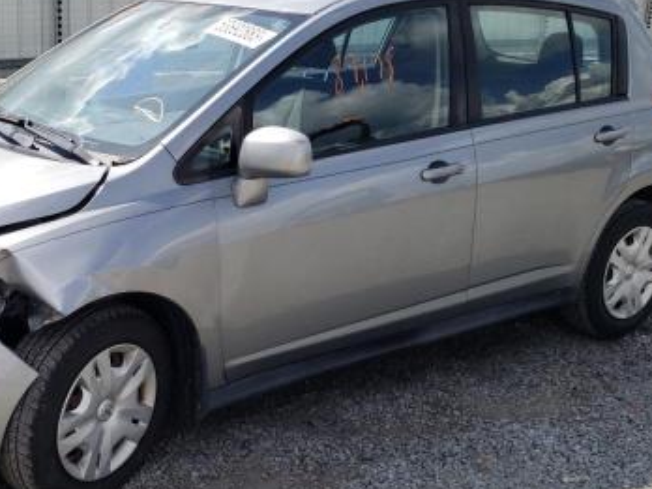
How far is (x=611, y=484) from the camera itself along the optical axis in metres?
3.94

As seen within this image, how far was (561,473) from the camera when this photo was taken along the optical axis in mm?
3987

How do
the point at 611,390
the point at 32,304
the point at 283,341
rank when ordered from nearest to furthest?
the point at 32,304
the point at 283,341
the point at 611,390

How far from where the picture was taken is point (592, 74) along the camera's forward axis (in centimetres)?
510

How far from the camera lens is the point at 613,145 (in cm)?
503

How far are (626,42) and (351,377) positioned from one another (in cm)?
218

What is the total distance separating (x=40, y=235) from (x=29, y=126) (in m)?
0.88

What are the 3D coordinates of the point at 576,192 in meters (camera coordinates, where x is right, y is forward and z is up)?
(1.15, 4.90, 0.24)

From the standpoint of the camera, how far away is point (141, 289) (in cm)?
336

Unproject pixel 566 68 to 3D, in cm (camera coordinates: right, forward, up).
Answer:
(112, 498, 83)

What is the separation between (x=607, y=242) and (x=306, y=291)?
1.93 meters

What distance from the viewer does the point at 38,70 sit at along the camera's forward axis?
14.7 ft

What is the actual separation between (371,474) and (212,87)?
1552 millimetres

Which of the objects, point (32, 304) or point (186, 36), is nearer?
point (32, 304)

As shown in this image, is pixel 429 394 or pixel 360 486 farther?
pixel 429 394

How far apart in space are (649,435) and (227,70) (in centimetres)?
230

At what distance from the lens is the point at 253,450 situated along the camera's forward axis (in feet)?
13.0

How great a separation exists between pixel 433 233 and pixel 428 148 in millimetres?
348

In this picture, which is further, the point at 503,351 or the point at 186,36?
the point at 503,351

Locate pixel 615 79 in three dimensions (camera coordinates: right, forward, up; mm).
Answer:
(1401, 5182, 801)

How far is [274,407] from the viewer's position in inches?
170

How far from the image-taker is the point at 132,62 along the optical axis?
4151 mm

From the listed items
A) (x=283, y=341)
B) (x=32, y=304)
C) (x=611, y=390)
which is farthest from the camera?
(x=611, y=390)
